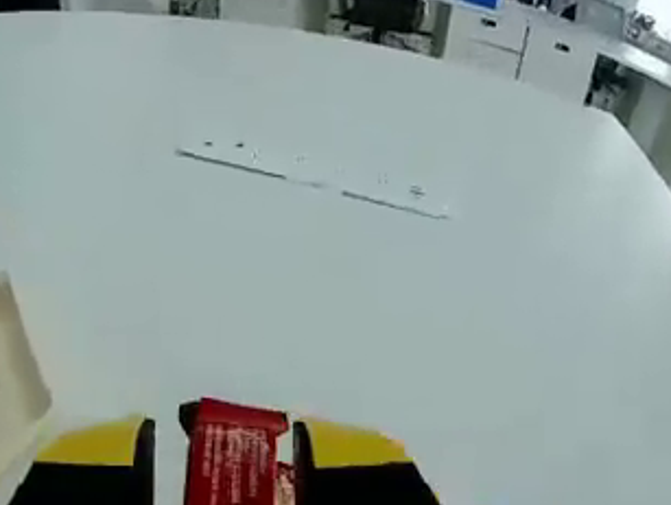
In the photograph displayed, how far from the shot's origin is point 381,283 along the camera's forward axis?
0.36 m

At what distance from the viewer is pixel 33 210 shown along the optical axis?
34.9 cm

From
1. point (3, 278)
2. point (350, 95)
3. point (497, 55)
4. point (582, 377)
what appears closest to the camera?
point (3, 278)

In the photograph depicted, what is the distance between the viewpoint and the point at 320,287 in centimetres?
34.8

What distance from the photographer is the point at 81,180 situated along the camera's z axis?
1.298 feet

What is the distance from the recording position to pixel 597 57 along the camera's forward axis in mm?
1889

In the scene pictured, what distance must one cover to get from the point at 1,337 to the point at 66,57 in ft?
2.11

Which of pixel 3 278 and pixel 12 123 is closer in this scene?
pixel 3 278

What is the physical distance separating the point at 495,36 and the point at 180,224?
2.08 m

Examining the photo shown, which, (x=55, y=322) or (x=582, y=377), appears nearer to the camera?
(x=55, y=322)

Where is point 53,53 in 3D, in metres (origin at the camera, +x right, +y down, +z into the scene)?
(-0.511, -0.375, 0.686)

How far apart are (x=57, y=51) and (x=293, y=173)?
1.989ft

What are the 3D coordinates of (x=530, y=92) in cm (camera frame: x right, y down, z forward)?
(41.6, -31.0, 85.5)

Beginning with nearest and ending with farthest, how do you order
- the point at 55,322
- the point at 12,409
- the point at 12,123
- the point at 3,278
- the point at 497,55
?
the point at 12,409 → the point at 3,278 → the point at 55,322 → the point at 12,123 → the point at 497,55

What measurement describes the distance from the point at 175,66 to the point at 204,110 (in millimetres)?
191

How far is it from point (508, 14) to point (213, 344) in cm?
227.8

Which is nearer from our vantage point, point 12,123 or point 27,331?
point 27,331

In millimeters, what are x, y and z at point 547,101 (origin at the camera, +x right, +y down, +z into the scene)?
(445, -287, 835)

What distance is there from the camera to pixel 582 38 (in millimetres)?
2038

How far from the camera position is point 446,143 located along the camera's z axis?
1.905 ft

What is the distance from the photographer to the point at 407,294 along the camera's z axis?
358 millimetres

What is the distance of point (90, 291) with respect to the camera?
298mm

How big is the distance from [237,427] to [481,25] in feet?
7.39
